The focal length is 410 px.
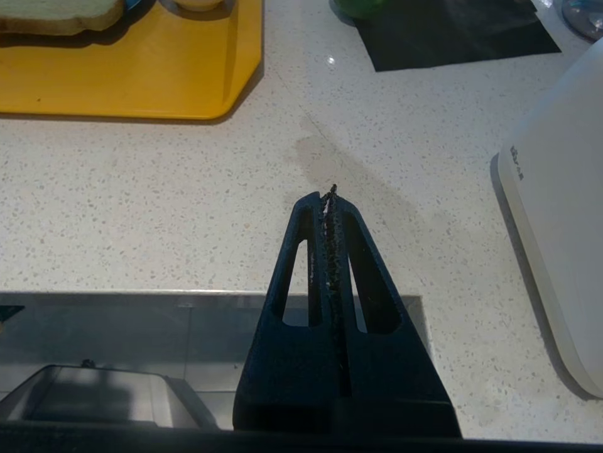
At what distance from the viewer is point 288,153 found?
39.6 cm

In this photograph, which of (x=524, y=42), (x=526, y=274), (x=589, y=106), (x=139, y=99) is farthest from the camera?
(x=524, y=42)

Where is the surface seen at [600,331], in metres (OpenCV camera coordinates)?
(0.200, 0.070, 0.277)

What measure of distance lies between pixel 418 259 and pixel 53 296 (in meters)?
0.31

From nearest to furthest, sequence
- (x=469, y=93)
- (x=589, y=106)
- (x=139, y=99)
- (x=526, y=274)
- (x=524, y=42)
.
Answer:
(x=589, y=106) < (x=526, y=274) < (x=139, y=99) < (x=469, y=93) < (x=524, y=42)

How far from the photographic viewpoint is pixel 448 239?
14.71 inches

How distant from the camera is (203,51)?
44.8cm

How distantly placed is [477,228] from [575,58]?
1.001 ft

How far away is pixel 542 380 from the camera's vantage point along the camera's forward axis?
1.067 ft

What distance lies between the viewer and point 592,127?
286mm

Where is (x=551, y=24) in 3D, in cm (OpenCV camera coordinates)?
(32.6, -26.3, 54.0)

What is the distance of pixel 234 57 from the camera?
1.366 ft

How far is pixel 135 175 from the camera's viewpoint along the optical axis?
0.36 m

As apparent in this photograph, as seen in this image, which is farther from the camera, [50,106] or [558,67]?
[558,67]

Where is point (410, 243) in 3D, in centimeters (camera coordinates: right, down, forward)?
(9.7, 1.5, 36.7)

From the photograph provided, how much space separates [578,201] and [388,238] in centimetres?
14.2

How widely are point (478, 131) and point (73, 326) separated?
1122mm

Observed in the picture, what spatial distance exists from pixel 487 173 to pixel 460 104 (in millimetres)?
92

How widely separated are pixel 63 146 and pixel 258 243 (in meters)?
0.21

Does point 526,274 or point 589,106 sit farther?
point 526,274

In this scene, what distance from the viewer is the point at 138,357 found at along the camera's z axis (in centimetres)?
109.1

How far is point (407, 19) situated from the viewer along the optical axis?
51.3cm
